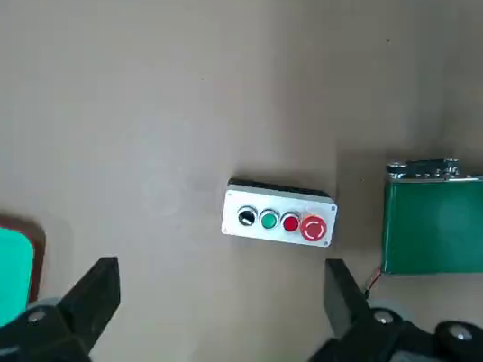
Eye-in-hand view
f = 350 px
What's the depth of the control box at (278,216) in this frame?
52.7 centimetres

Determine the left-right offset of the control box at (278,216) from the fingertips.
right: 5.6 centimetres

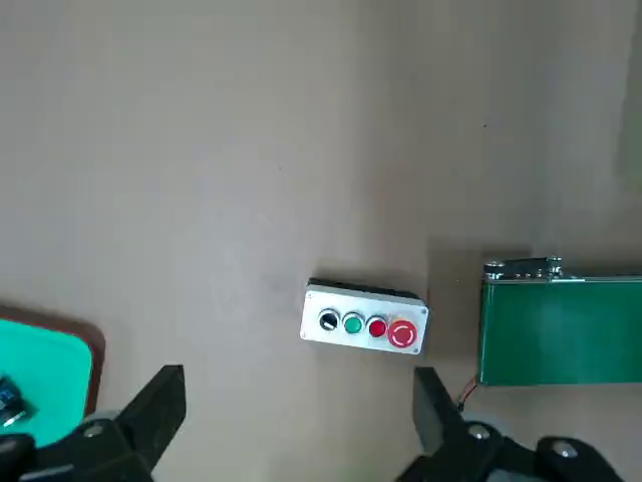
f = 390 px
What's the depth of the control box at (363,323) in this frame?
52.8 centimetres

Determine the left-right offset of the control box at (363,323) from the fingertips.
right: 5.8 centimetres

